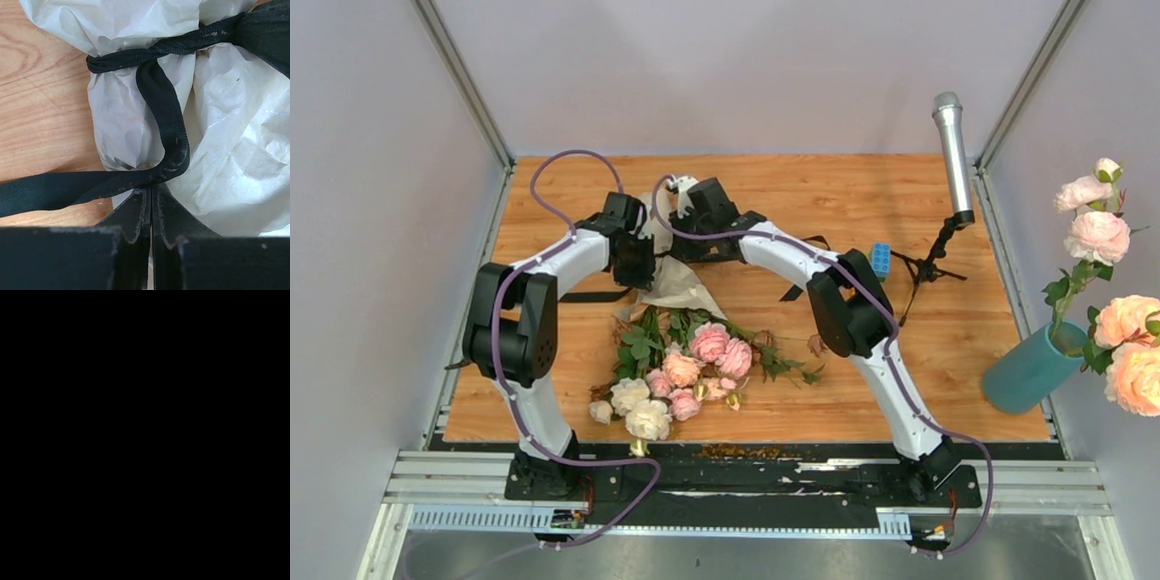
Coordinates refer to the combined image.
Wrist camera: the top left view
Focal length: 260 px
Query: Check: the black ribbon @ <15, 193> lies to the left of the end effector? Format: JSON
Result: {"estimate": true}
